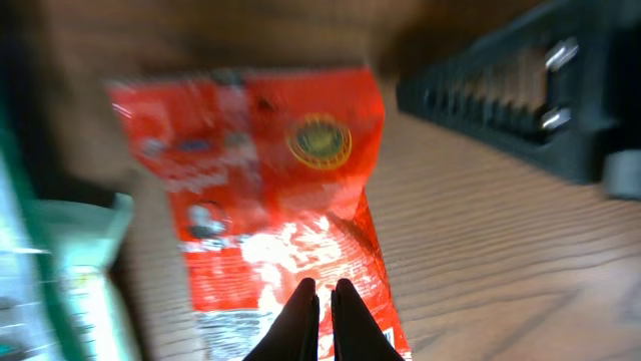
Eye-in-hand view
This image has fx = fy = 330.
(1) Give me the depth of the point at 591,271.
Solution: 22.2 cm
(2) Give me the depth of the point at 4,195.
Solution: 11.3 cm
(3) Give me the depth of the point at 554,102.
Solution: 10.3 cm
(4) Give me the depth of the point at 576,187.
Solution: 20.7 cm
